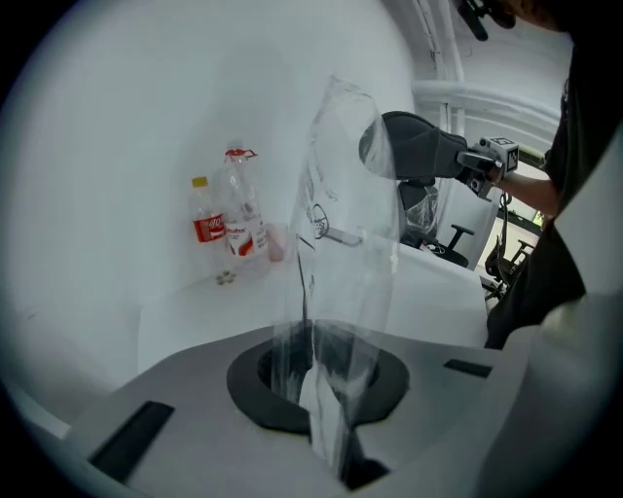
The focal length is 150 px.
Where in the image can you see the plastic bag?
(346, 233)

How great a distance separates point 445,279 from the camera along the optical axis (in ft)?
1.090

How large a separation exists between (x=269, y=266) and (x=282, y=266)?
38mm

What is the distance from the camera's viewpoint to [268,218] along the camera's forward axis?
40.4 cm

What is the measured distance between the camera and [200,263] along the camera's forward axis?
0.297 metres

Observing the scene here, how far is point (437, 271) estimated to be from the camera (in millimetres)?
367

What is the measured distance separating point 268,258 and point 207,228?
0.173 metres

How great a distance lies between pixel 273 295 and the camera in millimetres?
308

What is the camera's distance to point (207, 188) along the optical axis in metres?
0.250

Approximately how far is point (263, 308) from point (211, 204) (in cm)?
23.9

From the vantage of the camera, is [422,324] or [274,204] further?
[274,204]

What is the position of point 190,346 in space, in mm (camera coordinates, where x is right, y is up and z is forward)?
(-209, -170, 179)

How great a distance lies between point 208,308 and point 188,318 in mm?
48

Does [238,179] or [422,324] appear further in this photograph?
[238,179]

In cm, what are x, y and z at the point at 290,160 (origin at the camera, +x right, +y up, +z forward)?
(-6.2, 25.1, 38.0)

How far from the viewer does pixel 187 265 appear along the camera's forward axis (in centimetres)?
27.8

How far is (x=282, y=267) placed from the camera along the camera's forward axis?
0.398 metres
